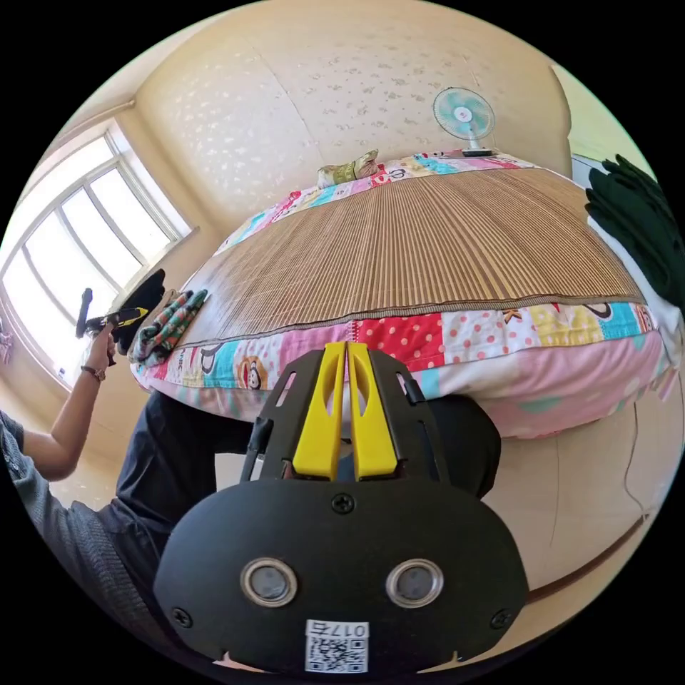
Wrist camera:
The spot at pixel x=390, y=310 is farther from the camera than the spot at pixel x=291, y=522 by 26.3cm.
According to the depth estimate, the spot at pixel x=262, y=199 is 156.3cm from the camera.
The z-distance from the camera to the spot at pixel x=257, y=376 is 35.1cm.
